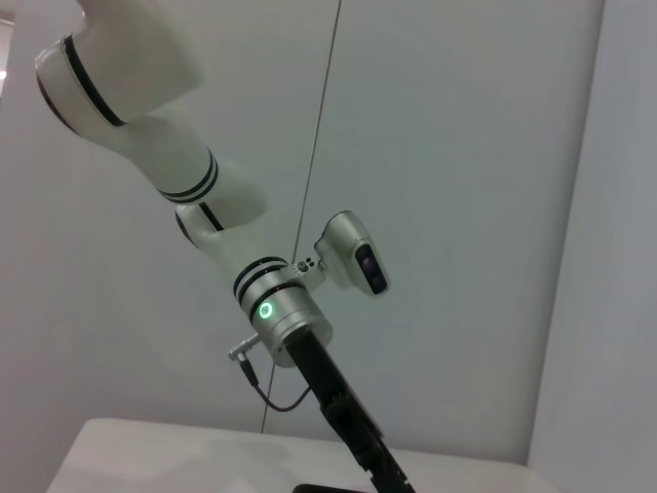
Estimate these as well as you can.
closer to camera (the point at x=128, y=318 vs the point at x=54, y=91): The point at x=54, y=91
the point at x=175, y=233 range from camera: 77.9 cm
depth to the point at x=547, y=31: 85.8 cm
